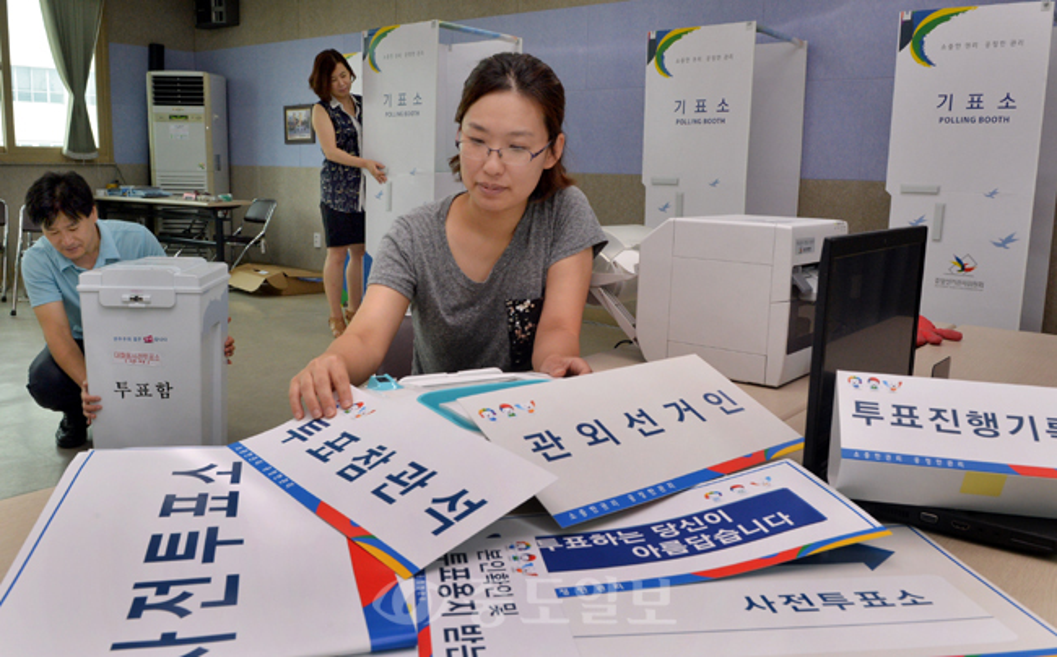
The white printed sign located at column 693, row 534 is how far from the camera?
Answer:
1388 mm
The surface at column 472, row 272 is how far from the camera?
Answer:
2174 mm
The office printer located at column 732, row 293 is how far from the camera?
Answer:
2181 mm
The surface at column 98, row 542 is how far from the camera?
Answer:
1311 mm
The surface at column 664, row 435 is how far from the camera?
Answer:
1541 mm
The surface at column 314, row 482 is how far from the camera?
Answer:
1431 mm
